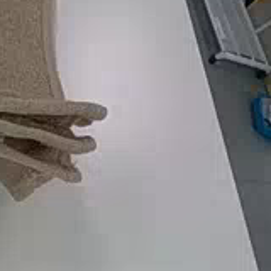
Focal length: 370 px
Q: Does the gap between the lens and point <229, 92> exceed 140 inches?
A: Nope
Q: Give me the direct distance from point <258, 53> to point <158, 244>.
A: 81.0 inches
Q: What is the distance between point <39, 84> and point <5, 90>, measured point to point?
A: 1.1 inches
